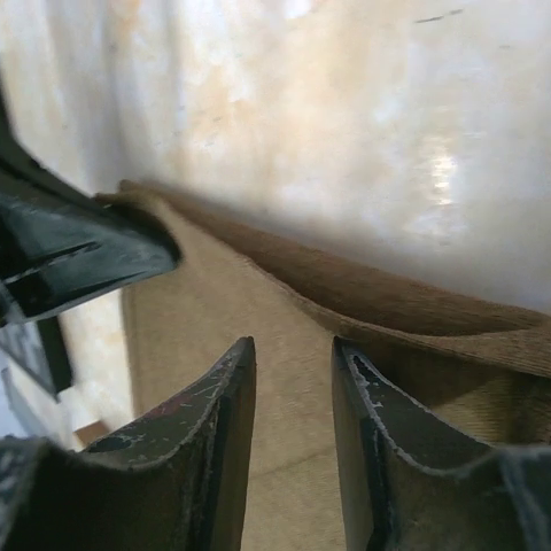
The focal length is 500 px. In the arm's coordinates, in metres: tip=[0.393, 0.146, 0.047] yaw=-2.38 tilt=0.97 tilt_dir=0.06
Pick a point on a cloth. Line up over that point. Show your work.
Cloth: at (480, 356)
Going straight down, the gripper lands at: (343, 328)
Error right in the picture ≈ 0.047 m
Error up in the picture ≈ 0.007 m (as if seen from straight overhead; perspective puts the point's pixel below the landing spot)
Picture right, in the arm's axes = (cos(yaw), sin(yaw)) = (cos(-2.38), sin(-2.38)) = (-0.724, -0.690)
Picture up, in the arm's axes = (-sin(yaw), cos(yaw)) = (0.690, -0.724)
Move = error right × picture right + error up × picture up = 0.047 × (-0.724, -0.690) + 0.007 × (0.690, -0.724) = (-0.029, -0.037) m
Goal = tip + move = (0.393, 0.146) + (-0.029, -0.037) = (0.364, 0.109) m
Distance to move = √((-0.029)² + (-0.037)²) = 0.047 m
Lined up to begin with (within 0.02 m)? 0.047 ≥ 0.02, so no
